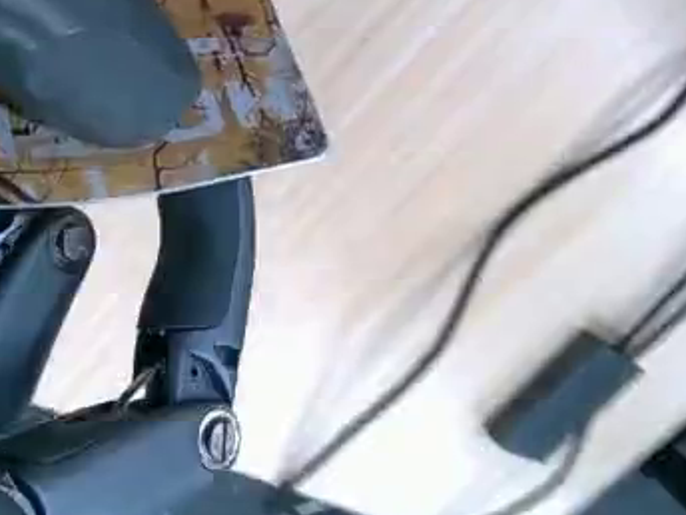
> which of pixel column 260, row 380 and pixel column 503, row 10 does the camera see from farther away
Pixel column 260, row 380 is further away.
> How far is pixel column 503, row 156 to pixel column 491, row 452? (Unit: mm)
Estimated: 219mm.
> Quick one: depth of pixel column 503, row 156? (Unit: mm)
The depth is 320mm.
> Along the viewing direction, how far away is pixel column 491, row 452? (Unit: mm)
The depth is 487mm.
